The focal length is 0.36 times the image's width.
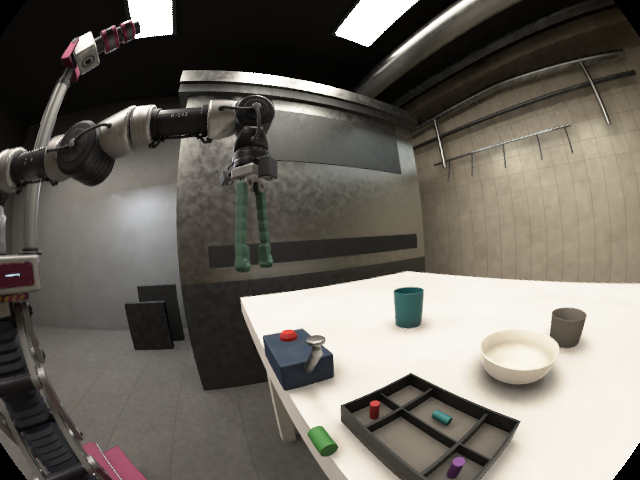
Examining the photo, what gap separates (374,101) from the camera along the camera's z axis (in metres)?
1.979

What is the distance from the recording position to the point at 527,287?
0.610m

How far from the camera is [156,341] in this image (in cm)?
188.4

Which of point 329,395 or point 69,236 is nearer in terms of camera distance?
point 329,395

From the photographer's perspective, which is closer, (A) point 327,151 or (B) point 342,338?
(B) point 342,338

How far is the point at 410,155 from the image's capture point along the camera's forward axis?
7.479ft

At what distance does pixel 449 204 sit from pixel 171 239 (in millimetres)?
4024

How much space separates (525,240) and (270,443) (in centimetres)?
317.1

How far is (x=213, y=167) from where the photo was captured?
1448 millimetres

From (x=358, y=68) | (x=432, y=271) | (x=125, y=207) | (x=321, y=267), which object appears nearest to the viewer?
(x=321, y=267)

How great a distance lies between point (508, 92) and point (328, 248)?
3.109 m

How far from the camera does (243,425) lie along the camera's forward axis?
3.299ft

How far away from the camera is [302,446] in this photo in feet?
2.819

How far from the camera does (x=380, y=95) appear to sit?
3286mm

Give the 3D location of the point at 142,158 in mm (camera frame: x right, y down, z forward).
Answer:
(-2547, -1170, 2433)

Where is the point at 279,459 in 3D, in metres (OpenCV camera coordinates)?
(-0.204, 1.104, 0.756)

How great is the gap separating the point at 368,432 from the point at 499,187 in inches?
126.06

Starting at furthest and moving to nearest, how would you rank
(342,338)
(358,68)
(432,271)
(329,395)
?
(432,271) → (358,68) → (342,338) → (329,395)

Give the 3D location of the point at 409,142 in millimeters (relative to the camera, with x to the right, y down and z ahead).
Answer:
(1015, -1106, 2291)

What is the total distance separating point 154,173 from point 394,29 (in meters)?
3.641

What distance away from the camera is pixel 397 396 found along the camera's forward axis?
0.252 meters

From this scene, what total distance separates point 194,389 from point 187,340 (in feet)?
3.660
